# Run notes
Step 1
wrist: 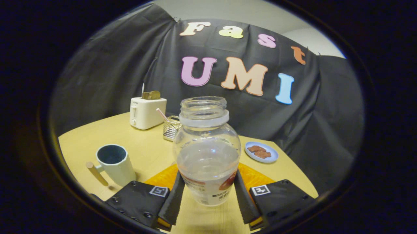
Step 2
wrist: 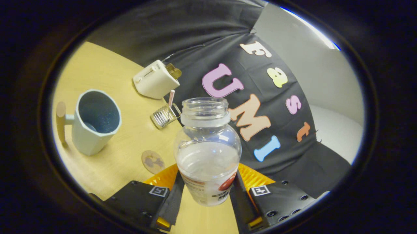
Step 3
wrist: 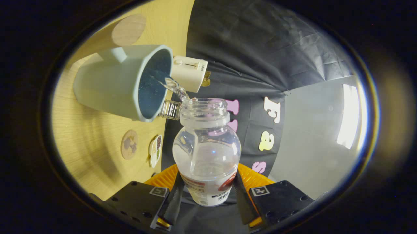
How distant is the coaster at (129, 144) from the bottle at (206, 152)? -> They're about 8.1 in apart.
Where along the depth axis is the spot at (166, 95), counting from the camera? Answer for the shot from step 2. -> Roughly 32.5 in.
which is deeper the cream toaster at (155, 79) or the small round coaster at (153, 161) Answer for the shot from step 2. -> The cream toaster, it's more distant.
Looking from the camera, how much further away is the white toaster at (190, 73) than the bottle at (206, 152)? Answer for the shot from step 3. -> Close to 11.3 in.
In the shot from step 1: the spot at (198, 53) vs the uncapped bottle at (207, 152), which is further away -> The more distant is the spot at (198, 53).
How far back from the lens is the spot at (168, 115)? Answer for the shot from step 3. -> 14.6 in.
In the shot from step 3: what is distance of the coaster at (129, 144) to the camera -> It's about 7.2 in away.
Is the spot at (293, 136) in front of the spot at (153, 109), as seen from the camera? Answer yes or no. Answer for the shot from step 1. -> No.
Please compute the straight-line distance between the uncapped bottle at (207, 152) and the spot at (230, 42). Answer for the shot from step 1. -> Straight line: 41.4 in.
